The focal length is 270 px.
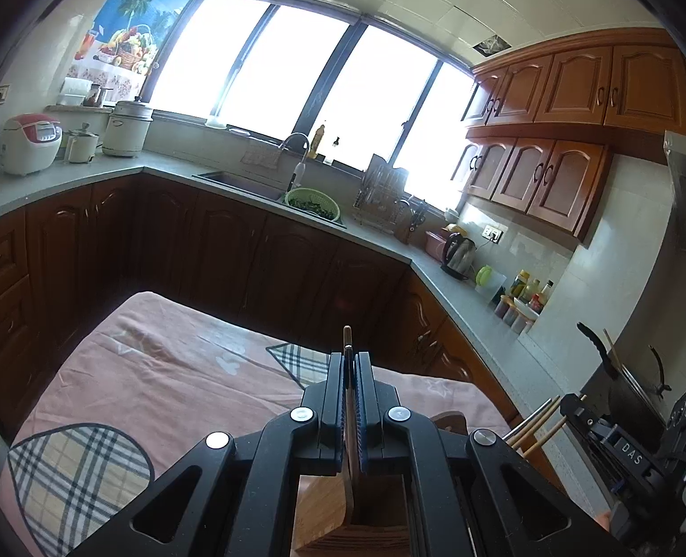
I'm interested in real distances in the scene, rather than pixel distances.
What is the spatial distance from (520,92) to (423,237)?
3.777ft

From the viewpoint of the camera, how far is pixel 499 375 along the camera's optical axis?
59.9 cm

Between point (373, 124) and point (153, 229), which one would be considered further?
point (373, 124)

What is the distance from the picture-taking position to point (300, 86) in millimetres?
1559

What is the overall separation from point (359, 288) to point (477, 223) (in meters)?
1.065

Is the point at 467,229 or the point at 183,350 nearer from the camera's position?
the point at 183,350

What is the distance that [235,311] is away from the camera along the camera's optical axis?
135.8cm

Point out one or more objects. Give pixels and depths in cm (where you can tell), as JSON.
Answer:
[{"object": "pot", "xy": [630, 387]}, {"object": "thin wooden utensil", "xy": [348, 338]}, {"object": "pink cloth", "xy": [167, 356], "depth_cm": 31.2}, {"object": "wooden holder", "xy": [336, 516], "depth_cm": 12.7}]

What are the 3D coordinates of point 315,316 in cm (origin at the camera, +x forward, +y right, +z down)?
(140.9, -14.5, 19.8)

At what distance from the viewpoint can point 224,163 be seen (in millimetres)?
1542

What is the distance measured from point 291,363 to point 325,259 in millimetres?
893

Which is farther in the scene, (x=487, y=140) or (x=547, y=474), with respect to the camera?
(x=487, y=140)

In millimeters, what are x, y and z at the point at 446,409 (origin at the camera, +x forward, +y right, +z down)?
(459, 199, 251)

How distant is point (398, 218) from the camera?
1648 mm

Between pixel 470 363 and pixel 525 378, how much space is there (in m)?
0.182

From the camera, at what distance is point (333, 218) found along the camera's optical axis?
1444mm

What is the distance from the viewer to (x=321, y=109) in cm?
162.8

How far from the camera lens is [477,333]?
2.529 feet
